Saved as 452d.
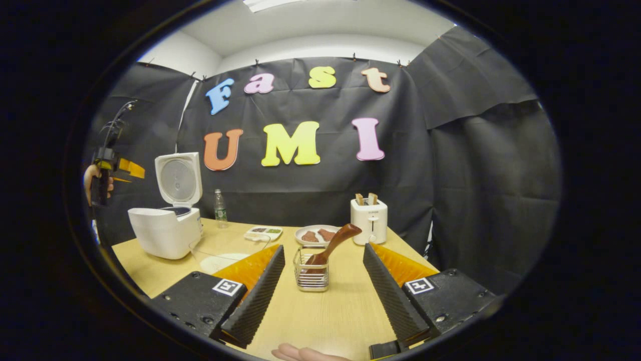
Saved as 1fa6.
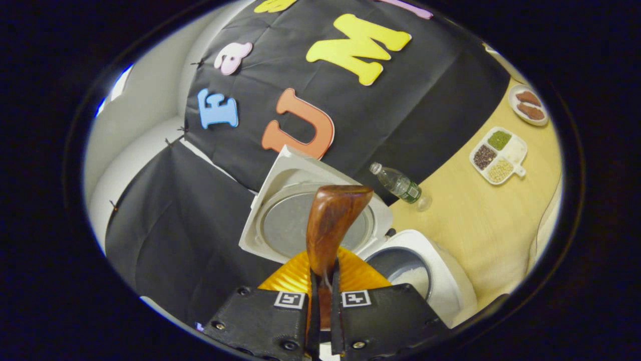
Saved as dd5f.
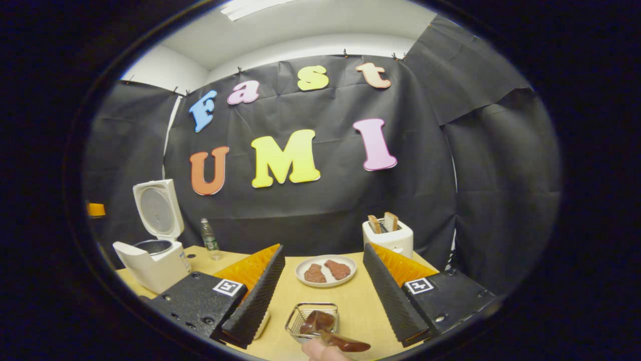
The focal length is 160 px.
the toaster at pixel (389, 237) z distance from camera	0.367 meters
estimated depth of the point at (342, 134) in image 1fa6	0.565 meters
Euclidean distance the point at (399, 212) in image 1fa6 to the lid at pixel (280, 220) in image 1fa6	0.449 meters
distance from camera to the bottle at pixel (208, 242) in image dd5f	0.529 meters
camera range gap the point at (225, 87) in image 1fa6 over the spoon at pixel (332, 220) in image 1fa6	0.451 meters
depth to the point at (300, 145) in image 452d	0.938 meters
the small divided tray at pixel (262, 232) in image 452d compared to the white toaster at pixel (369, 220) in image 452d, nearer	the white toaster
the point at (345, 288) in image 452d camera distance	0.297 meters
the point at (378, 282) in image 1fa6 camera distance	0.079 meters
